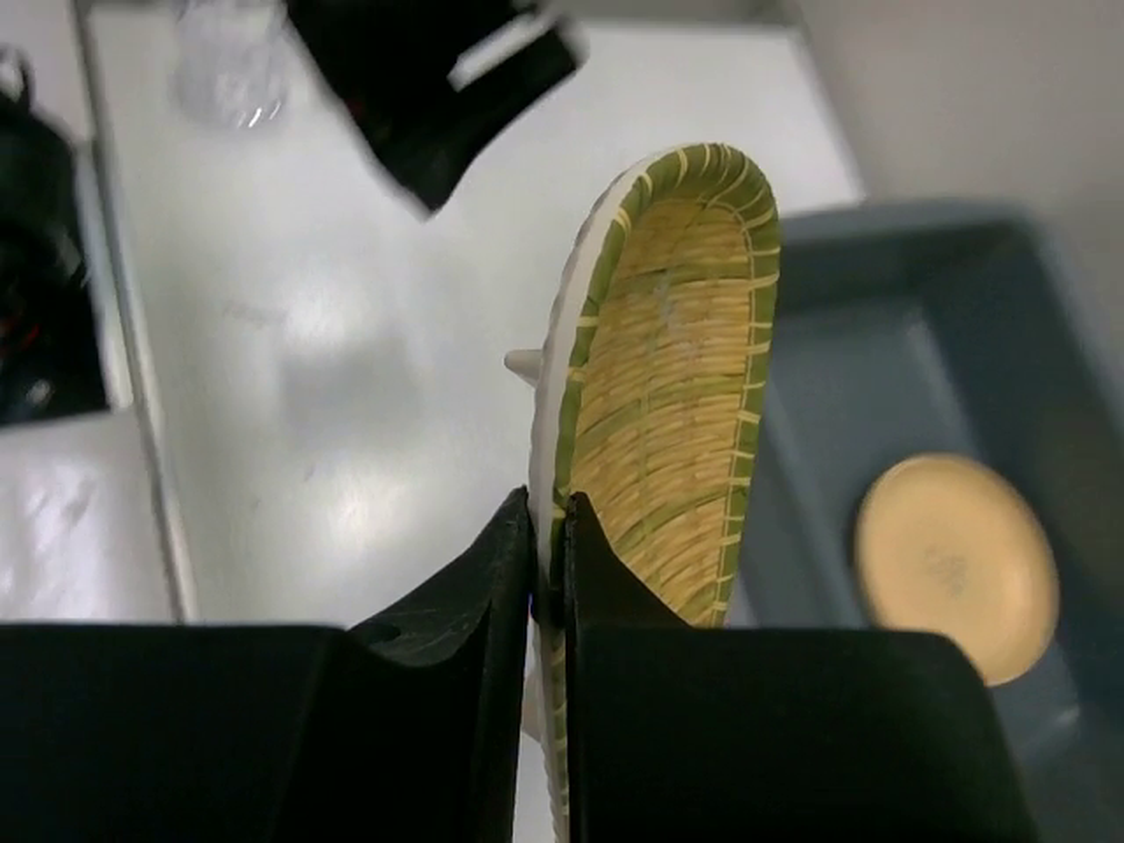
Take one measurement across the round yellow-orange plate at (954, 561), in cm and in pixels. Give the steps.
True size ~ 20.5 cm
Opposite edges: (862, 506), (1056, 613)
Size in pixels = sqrt((1056 - 862)**2 + (613 - 506)**2) = 222 px
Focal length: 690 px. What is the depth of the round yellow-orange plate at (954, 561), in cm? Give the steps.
Distance = focal length * true size / size in pixels = 690 * 20.5 / 222 = 63.7 cm
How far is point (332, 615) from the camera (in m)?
0.449
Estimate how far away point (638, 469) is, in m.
0.204
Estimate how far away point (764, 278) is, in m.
0.212
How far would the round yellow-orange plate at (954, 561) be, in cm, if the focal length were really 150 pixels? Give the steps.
Distance = focal length * true size / size in pixels = 150 * 20.5 / 222 = 13.9 cm
